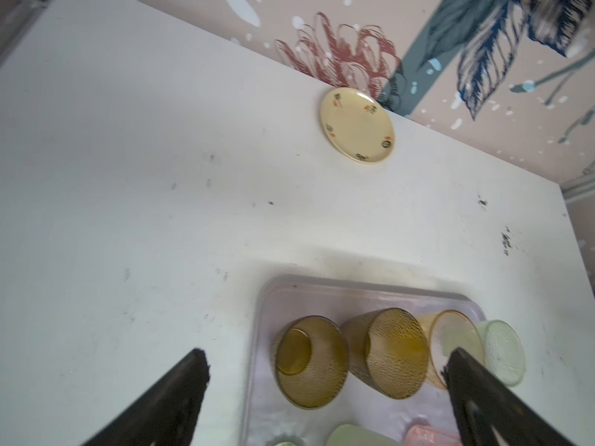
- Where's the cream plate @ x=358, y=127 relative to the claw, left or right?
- Right
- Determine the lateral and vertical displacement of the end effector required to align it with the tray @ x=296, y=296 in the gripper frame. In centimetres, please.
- 3.8 centimetres left and 14.4 centimetres down
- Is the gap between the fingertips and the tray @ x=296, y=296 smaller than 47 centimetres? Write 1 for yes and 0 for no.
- 1
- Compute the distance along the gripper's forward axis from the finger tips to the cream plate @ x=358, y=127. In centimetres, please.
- ~42.8 centimetres
